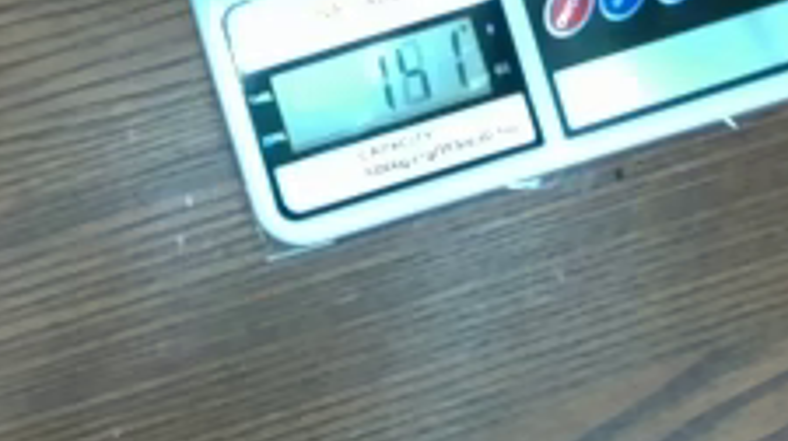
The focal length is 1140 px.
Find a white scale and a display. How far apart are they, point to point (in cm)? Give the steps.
White scale: pixel (492, 15), depth ≈ 28.3 cm
Display: pixel (408, 75), depth ≈ 28.3 cm
Offset in the image plane ≈ 2.6 cm
Depth offset = 28.3 - 28.3 = 0.0 cm
Total distance = √(offset in the image plane² + depth offset²) = √(2.6² + 0.0²) = 2.6 cm
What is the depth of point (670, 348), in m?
0.291
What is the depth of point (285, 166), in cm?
28.2
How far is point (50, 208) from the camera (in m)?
0.297
